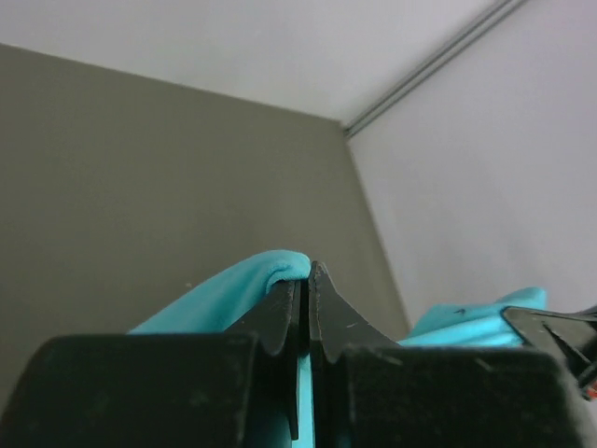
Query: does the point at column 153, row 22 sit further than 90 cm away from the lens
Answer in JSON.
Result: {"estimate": false}
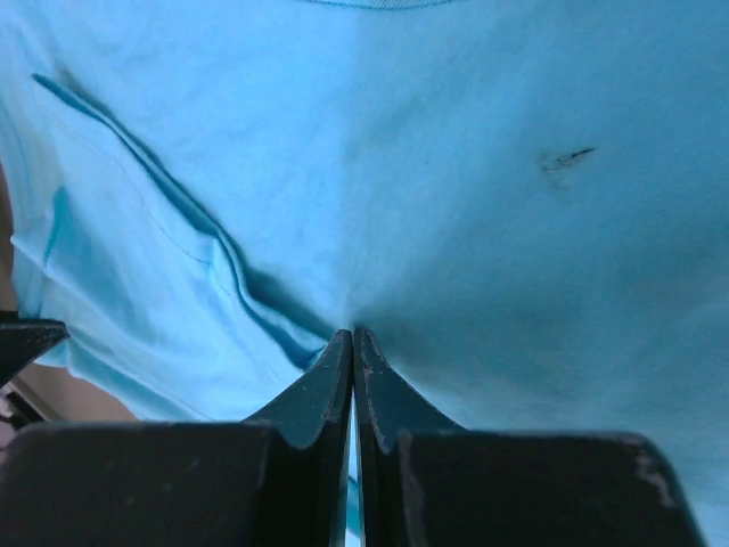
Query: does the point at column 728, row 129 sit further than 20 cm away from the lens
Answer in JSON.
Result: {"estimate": false}
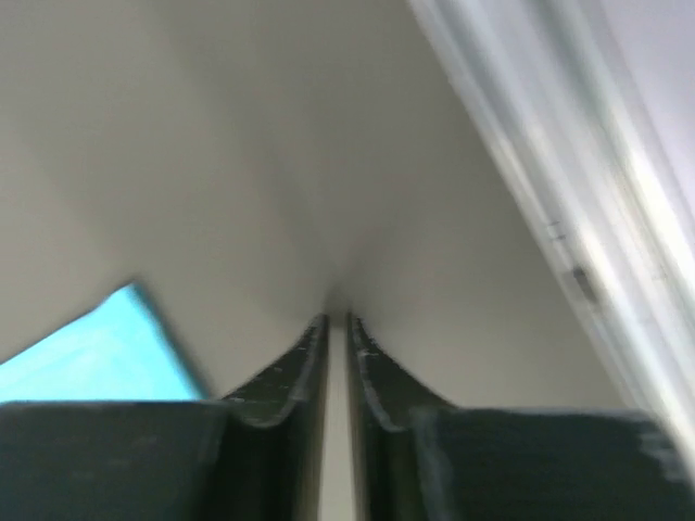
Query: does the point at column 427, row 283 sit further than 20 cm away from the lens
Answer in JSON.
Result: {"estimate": false}
